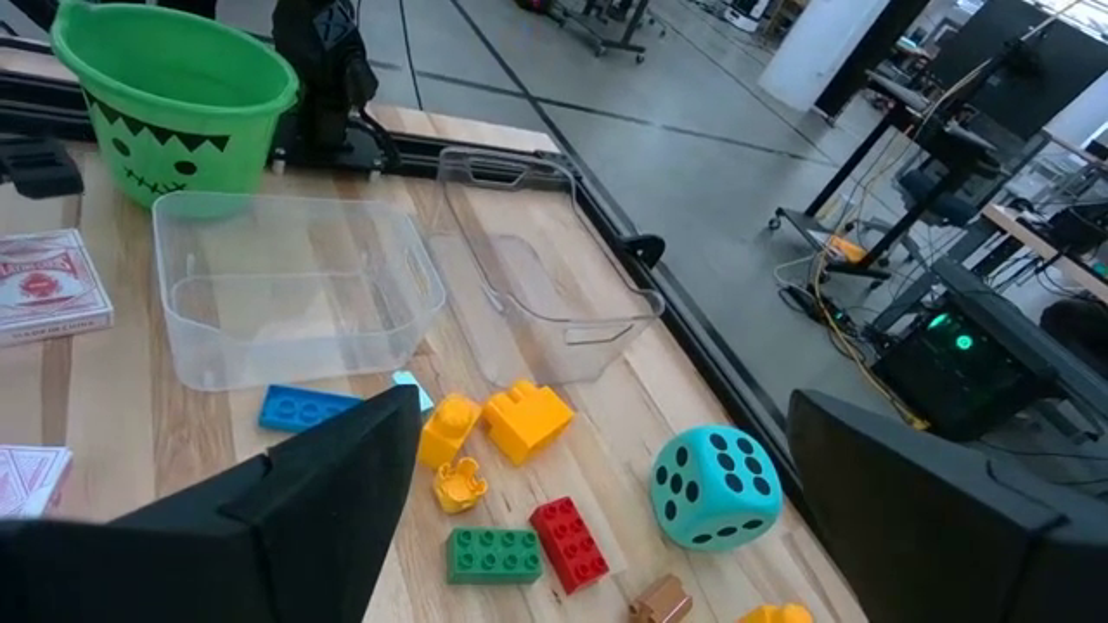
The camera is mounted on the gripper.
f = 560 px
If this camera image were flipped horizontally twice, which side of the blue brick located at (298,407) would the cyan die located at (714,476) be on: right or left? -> right
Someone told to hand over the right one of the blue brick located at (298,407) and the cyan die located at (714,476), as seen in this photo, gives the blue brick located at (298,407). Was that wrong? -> yes
